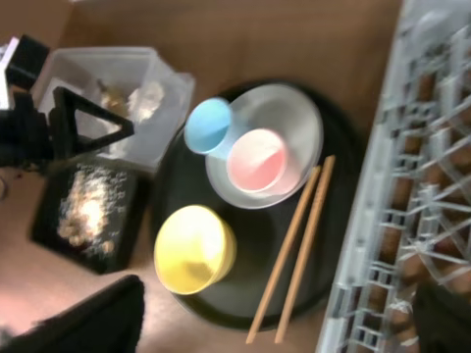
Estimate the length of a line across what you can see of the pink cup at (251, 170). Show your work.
Physical size: about 7.9 cm
Edges: (230, 181), (288, 152)
Apparent size = sqrt((288 - 230)^2 + (181 - 152)^2) = 65 px
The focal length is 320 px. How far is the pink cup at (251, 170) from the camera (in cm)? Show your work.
Depth = focal length * physical size / apparent size = 320 * 7.9 / 65 = 38.9 cm
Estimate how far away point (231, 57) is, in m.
0.572
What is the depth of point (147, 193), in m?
0.568
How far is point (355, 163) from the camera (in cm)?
41.2
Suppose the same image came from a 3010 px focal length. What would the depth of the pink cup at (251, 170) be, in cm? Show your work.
Depth = focal length * physical size / apparent size = 3010 * 7.9 / 65 = 365.8 cm
